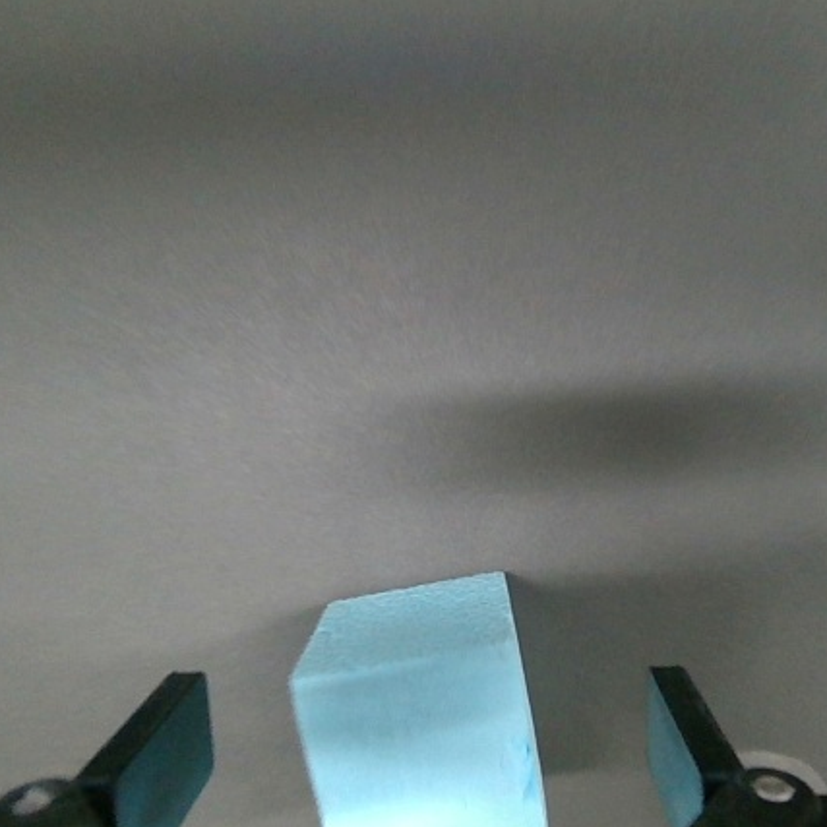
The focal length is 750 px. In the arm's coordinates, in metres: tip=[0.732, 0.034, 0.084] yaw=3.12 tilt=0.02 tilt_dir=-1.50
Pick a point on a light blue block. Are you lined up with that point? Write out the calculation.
Light blue block: pixel (409, 696)
Spot straight below the gripper: (438, 668)
Offset right in the picture: about -0.008 m
Offset up in the picture: about -0.007 m
Picture right, in the arm's axes = (cos(yaw), sin(yaw)) = (cos(3.12), sin(3.12)) = (-1.000, 0.022)
Picture up, in the arm's axes = (-sin(yaw), cos(yaw)) = (-0.022, -1.000)
Move = offset right * picture right + offset up * picture up = -0.008 * (-1.000, 0.022) + (-0.007) * (-0.022, -1.000) = (0.008, 0.007) m
New position = tip + move = (0.732, 0.034) + (0.008, 0.007) = (0.740, 0.041) m
Distance to move = sqrt(0.008^2 + 0.007^2) = 0.011 m
Lined up (within 0.02 m)? 0.011 < 0.02, so yes
